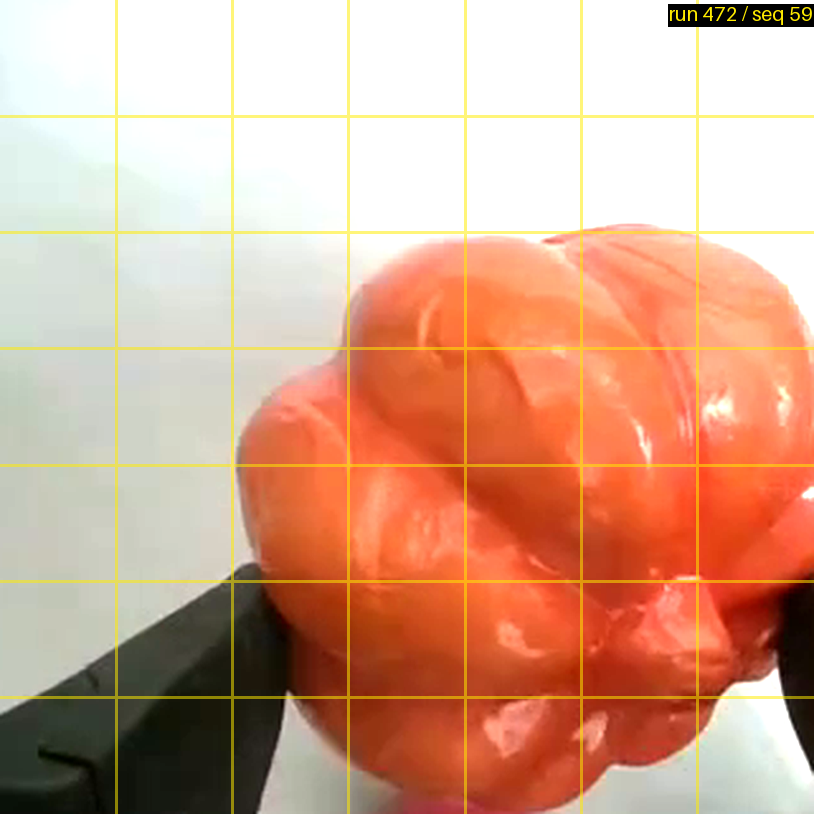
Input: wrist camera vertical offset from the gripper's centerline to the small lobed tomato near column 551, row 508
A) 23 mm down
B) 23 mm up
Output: B
